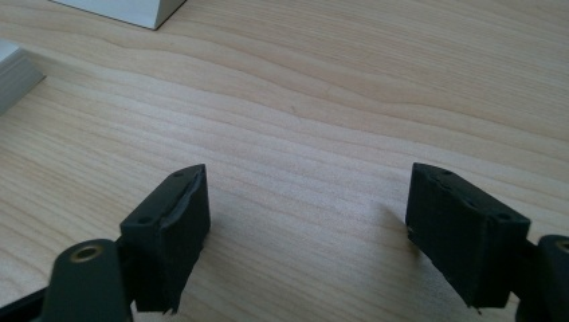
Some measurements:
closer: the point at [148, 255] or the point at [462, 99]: point at [148, 255]
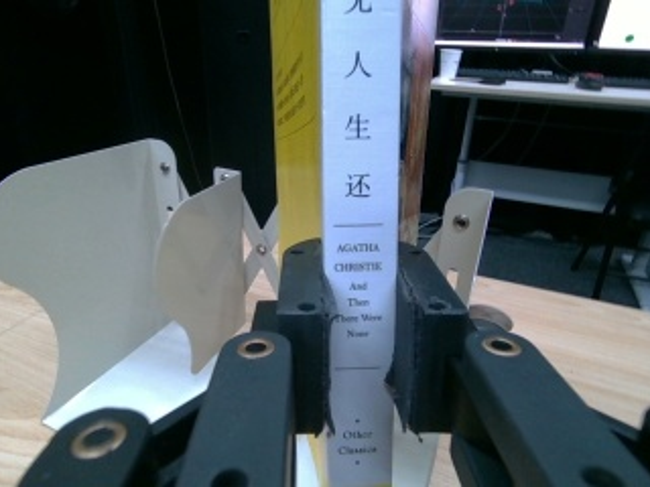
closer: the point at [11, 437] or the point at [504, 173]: point at [11, 437]
